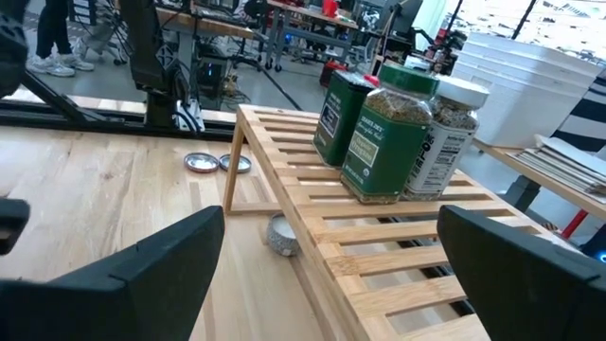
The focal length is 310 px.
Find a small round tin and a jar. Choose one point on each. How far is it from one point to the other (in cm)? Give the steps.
Small round tin: at (201, 162), depth ≈ 56.8 cm
Jar: at (394, 119), depth ≈ 22.3 cm
Difference in the image plane ≈ 25.3 cm
Depth difference = 56.8 - 22.3 = 34.5 cm
Distance = sqrt(difference in the image plane^2 + depth difference^2) = sqrt(25.3^2 + 34.5^2) = 42.8 cm
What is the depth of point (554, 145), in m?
0.970
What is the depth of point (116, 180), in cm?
46.8
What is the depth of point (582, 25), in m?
3.560
